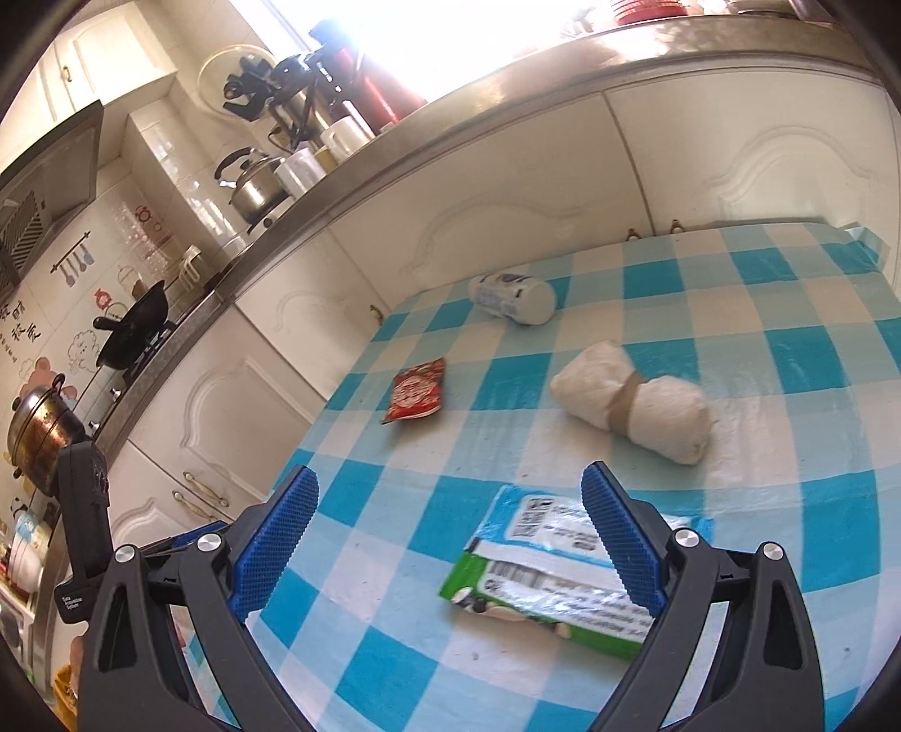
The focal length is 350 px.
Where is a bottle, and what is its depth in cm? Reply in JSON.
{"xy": [523, 298], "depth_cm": 27.5}
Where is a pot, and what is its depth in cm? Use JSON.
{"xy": [258, 191], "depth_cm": 70.8}
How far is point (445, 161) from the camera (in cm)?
33.3
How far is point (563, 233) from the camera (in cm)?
35.6
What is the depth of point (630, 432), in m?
0.16
